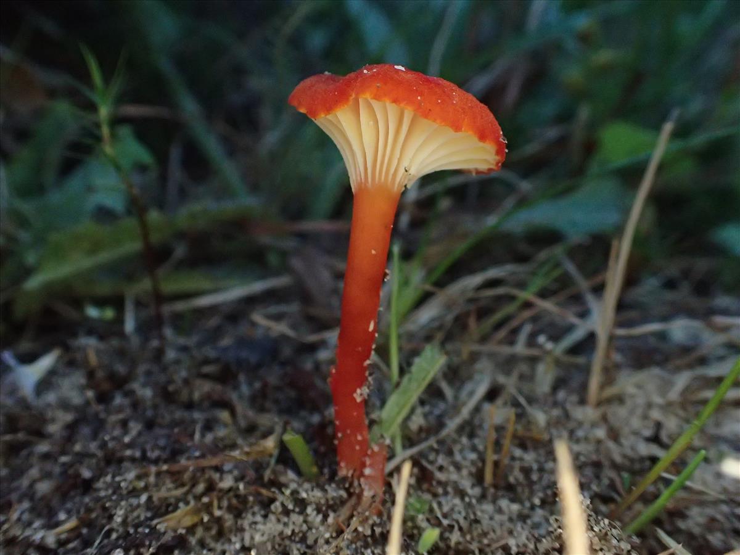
longest side of the twig on ground at pixel [622, 265] (cm): 4
measured distance the grass blade at pixel [395, 334] to the thin plant stalk at pixel [134, 195] (cm): 3
larger_object the red mushroom cap vs the mushroom: mushroom
